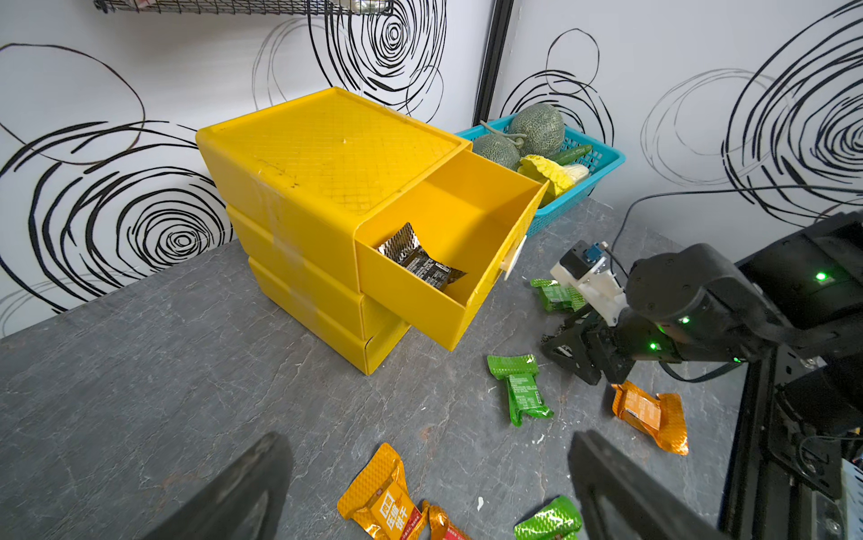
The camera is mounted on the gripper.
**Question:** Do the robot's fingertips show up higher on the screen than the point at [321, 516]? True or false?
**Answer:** true

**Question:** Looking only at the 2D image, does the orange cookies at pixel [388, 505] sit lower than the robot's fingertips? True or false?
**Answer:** true

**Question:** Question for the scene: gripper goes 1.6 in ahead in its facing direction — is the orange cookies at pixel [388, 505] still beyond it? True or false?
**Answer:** true

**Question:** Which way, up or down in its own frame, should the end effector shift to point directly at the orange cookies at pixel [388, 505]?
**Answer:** down

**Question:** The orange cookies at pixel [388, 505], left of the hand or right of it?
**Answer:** left

